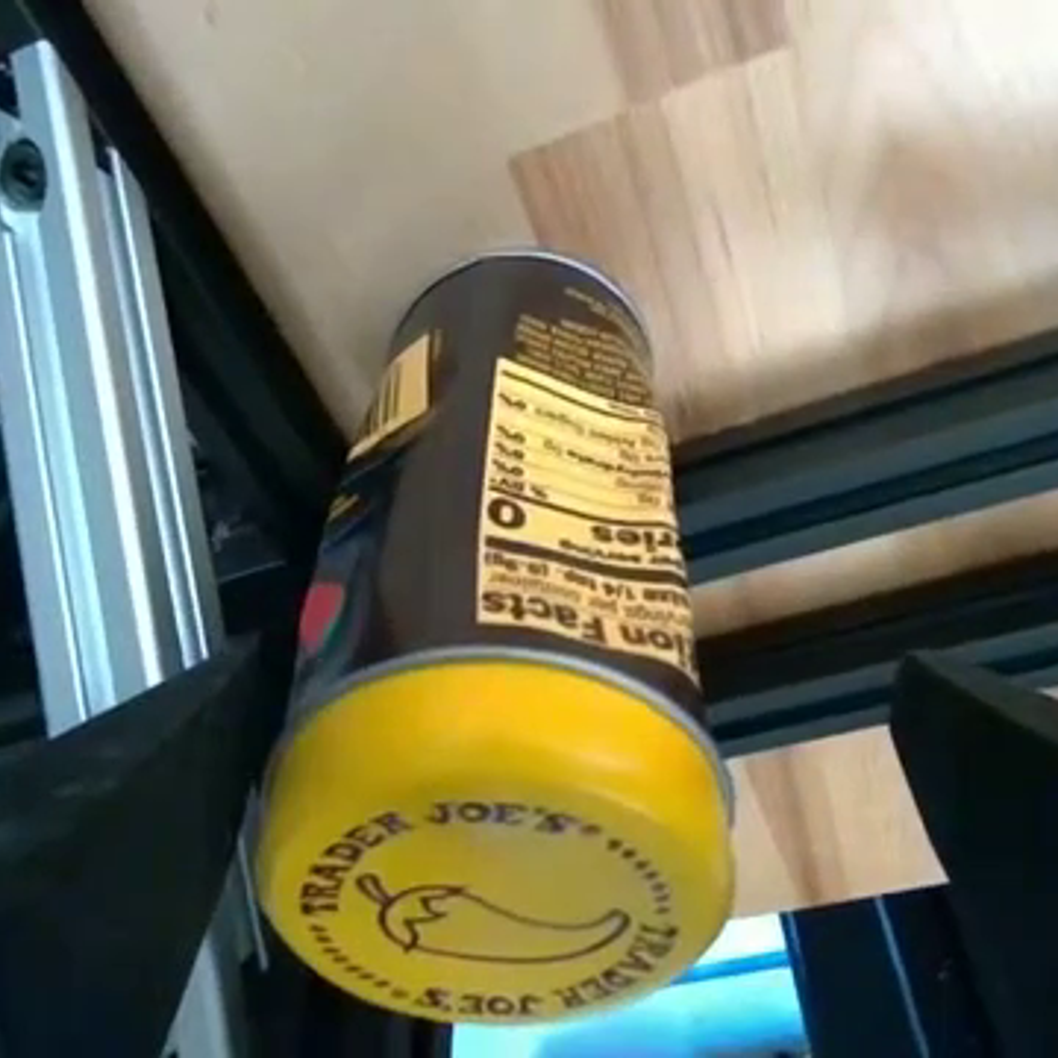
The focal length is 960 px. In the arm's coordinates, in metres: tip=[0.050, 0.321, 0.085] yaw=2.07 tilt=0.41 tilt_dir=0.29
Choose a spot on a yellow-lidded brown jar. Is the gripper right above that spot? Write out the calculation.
Yellow-lidded brown jar: at (504, 677)
Where the gripper would land: (593, 687)
Error right in the image ≈ -0.009 m
Error up in the image ≈ 0.013 m
Image right, in the arm's axes = (cos(yaw), sin(yaw)) = (cos(2.07), sin(2.07)) = (-0.479, 0.878)
Image up, in the arm's axes = (-sin(yaw), cos(yaw)) = (-0.878, -0.479)
Move = error right · image right + error up · image up = -0.009 · (-0.479, 0.878) + 0.013 · (-0.878, -0.479) = (-0.007, -0.014) m
New position = tip + move = (0.050, 0.321) + (-0.007, -0.014) = (0.043, 0.307) m
Distance to move = √((-0.007)² + (-0.014)²) = 0.016 m
Lined up (within 0.02 m)? 0.016 < 0.02, so yes
